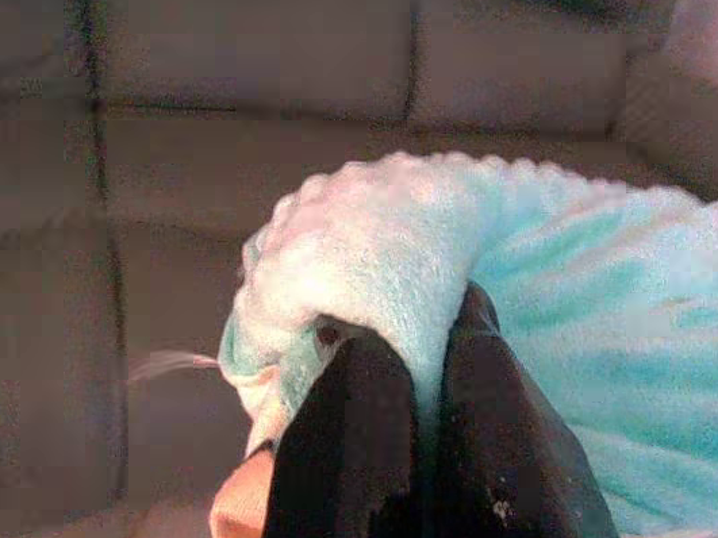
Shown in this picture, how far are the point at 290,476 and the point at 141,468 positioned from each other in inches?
21.35

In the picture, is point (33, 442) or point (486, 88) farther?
point (486, 88)

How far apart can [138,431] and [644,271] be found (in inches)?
19.59

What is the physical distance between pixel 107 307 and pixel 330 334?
20.03 inches

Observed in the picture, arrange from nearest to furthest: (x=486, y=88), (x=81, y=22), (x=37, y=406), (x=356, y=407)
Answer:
(x=356, y=407) < (x=37, y=406) < (x=81, y=22) < (x=486, y=88)

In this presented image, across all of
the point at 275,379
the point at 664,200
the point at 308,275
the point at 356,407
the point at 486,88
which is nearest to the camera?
the point at 356,407

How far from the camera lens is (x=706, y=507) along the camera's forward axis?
8.9cm

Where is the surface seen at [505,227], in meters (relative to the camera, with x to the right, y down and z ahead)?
(0.032, -0.009, 0.120)

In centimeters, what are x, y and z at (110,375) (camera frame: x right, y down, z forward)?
(-22.4, 9.6, 49.8)

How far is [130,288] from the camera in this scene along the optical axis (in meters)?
0.56

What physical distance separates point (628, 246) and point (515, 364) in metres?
0.07

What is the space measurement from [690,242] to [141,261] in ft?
1.84

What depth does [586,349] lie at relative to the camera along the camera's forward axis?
110mm

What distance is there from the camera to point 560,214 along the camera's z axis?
0.428 ft

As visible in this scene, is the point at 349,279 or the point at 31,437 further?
the point at 31,437

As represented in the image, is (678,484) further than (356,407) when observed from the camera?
Yes

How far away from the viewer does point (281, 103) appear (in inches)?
35.75

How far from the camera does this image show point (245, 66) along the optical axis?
875mm

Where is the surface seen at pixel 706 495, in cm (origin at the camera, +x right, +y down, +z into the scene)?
(5.9, 3.8, 9.0)

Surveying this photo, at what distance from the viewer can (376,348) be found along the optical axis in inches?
2.89

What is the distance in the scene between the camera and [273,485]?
2.47 inches

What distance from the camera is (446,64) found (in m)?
1.01
